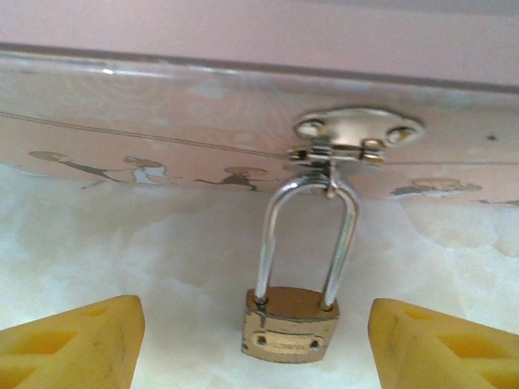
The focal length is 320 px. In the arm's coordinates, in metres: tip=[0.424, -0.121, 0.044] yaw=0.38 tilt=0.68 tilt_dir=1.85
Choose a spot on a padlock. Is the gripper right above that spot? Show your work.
Padlock: at (290, 324)
Spot straight below the gripper: (254, 310)
Error right in the image ≈ 0.012 m
Error up in the image ≈ -0.004 m
Image right, in the arm's axes = (cos(yaw), sin(yaw)) = (cos(0.38), sin(0.38)) = (0.929, 0.371)
Image up, in the arm's axes = (-sin(yaw), cos(yaw)) = (-0.371, 0.929)
Move = error right * image right + error up * image up = 0.012 * (0.929, 0.371) + (-0.004) * (-0.371, 0.929) = (0.013, 0.001) m
New position = tip + move = (0.424, -0.121) + (0.013, 0.001) = (0.437, -0.120) m
Distance to move = sqrt(0.013^2 + 0.001^2) = 0.013 m
Lined up (within 0.02 m)? 0.013 < 0.02, so yes
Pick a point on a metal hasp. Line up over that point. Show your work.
Metal hasp: at (357, 134)
Spot straight below the gripper: (254, 310)
Error right in the image ≈ 0.015 m
Error up in the image ≈ 0.037 m
Image right, in the arm's axes = (cos(yaw), sin(yaw)) = (cos(0.38), sin(0.38)) = (0.929, 0.371)
Image up, in the arm's axes = (-sin(yaw), cos(yaw)) = (-0.371, 0.929)
Move = error right * image right + error up * image up = 0.015 * (0.929, 0.371) + 0.037 * (-0.371, 0.929) = (0.000, 0.040) m
New position = tip + move = (0.424, -0.121) + (0.000, 0.040) = (0.424, -0.081) m
Distance to move = sqrt(0.000^2 + 0.040^2) = 0.040 m
Lined up before the move (within 0.02 m)? 0.040 >= 0.02, so no
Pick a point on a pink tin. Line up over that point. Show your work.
Pink tin: at (162, 105)
Spot straight below the gripper: (254, 310)
Error right in the image ≈ -0.020 m
Error up in the image ≈ 0.040 m
Image right, in the arm's axes = (cos(yaw), sin(yaw)) = (cos(0.38), sin(0.38)) = (0.929, 0.371)
Image up, in the arm's axes = (-sin(yaw), cos(yaw)) = (-0.371, 0.929)
Move = error right * image right + error up * image up = -0.020 * (0.929, 0.371) + 0.040 * (-0.371, 0.929) = (-0.033, 0.030) m
New position = tip + move = (0.424, -0.121) + (-0.033, 0.030) = (0.391, -0.091) m
Distance to move = sqrt((-0.033)^2 + 0.030^2) = 0.045 m
Lined up before the move (within 0.02 m)? 0.045 >= 0.02, so no
